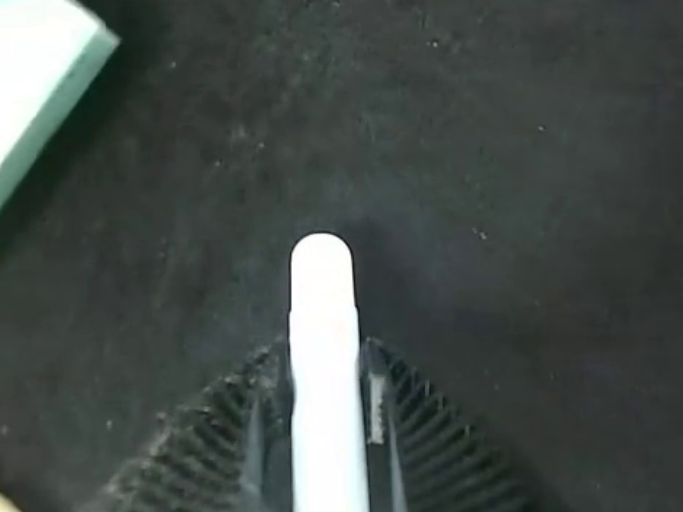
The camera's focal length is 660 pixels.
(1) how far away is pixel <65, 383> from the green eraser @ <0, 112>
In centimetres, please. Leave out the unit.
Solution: 5.5
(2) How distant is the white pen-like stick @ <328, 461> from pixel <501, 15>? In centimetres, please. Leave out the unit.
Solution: 9.6
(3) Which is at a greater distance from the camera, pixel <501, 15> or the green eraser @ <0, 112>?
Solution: pixel <501, 15>
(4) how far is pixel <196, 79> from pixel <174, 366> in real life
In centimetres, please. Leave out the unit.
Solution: 5.9
